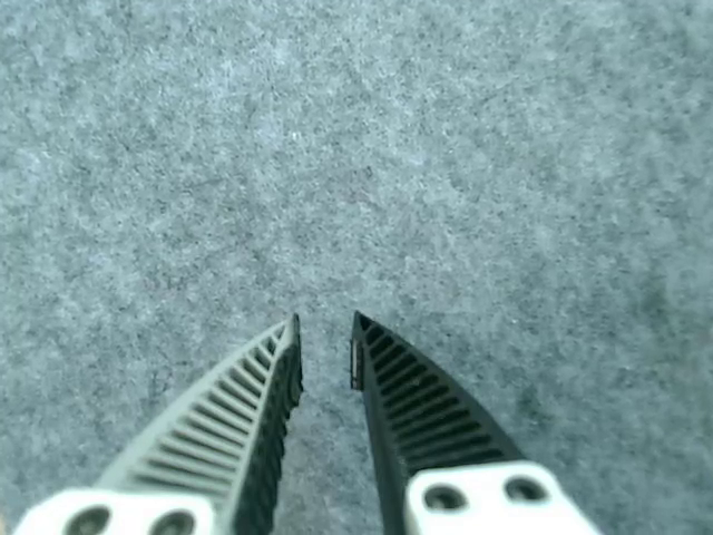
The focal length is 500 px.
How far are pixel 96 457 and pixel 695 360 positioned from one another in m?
0.161

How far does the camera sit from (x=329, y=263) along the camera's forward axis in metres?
0.133

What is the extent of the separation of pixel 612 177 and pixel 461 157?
41mm

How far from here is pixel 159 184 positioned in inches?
5.25

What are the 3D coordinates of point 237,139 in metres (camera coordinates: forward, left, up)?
(0.133, 0.031, 0.035)

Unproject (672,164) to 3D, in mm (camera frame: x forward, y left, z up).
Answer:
(136, -85, 29)

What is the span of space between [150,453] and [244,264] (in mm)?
59

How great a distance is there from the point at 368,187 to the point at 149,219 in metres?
0.058

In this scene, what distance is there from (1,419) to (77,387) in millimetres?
22

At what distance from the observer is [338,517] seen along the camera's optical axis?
0.435 feet

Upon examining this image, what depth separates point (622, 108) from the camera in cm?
13.5

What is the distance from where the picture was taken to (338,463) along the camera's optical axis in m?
0.133

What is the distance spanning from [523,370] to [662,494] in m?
0.050

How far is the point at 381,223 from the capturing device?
0.436ft

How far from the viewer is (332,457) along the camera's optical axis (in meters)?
0.133

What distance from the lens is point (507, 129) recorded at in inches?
5.27

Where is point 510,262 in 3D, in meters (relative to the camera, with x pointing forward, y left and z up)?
(0.133, -0.041, 0.003)

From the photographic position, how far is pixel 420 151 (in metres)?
0.133
